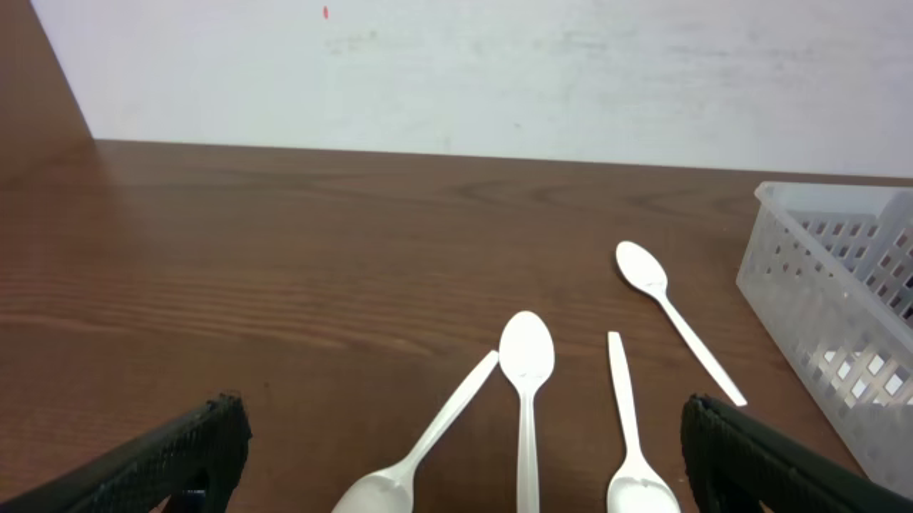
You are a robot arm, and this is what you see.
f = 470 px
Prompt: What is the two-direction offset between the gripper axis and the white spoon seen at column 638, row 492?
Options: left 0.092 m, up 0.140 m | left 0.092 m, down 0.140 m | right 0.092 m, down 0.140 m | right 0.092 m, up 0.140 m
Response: right 0.092 m, down 0.140 m

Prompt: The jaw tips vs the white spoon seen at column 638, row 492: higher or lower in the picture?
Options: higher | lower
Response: higher

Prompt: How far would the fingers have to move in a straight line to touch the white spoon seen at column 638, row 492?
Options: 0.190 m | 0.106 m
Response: 0.190 m

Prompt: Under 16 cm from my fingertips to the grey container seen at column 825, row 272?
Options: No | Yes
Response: No

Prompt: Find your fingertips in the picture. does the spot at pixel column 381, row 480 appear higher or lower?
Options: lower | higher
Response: lower

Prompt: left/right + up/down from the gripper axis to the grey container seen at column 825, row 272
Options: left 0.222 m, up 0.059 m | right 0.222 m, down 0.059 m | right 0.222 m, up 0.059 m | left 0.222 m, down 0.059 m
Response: right 0.222 m, down 0.059 m

